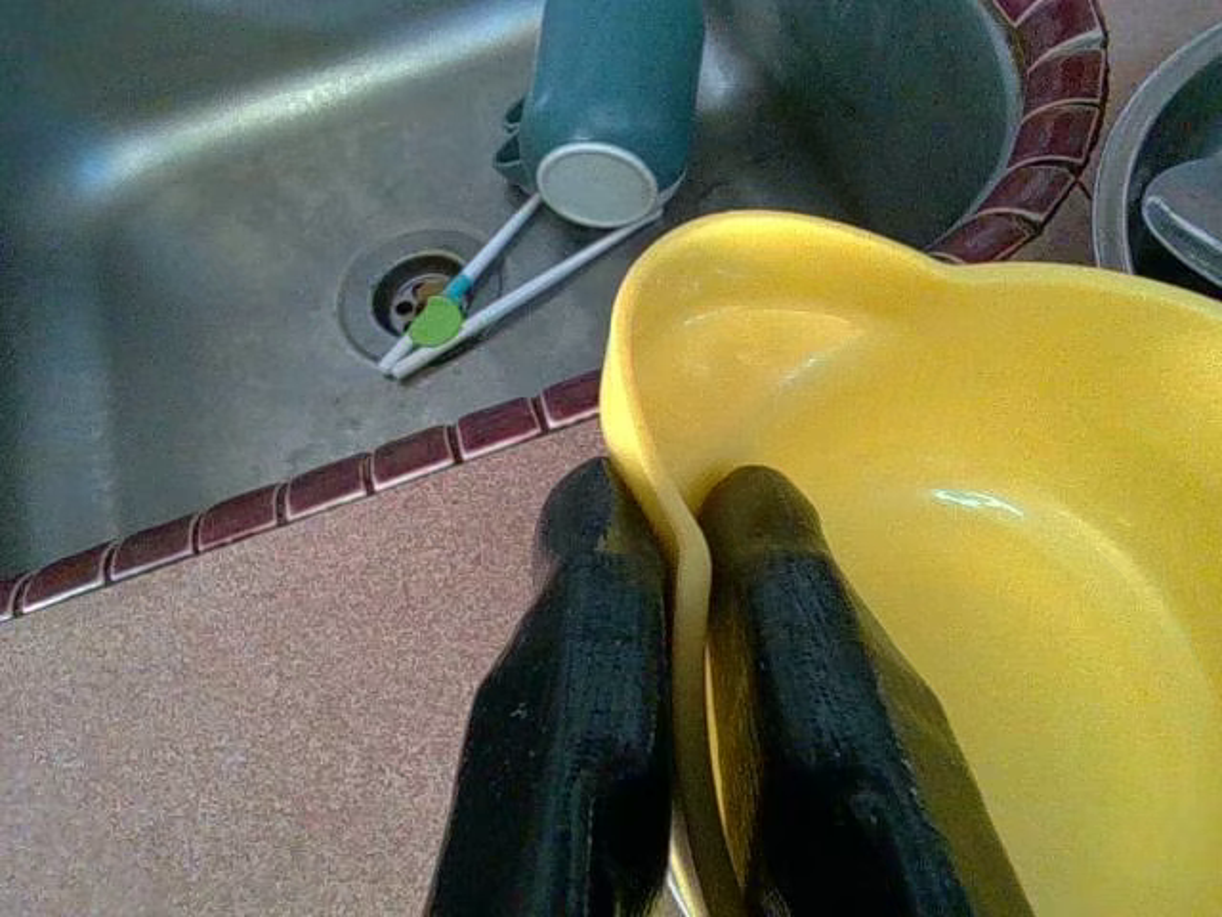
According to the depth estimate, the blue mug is 314 mm from the camera.
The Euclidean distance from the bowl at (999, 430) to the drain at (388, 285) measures 324 mm.
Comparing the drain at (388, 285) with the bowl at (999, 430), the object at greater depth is the drain.
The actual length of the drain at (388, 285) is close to 69 mm.
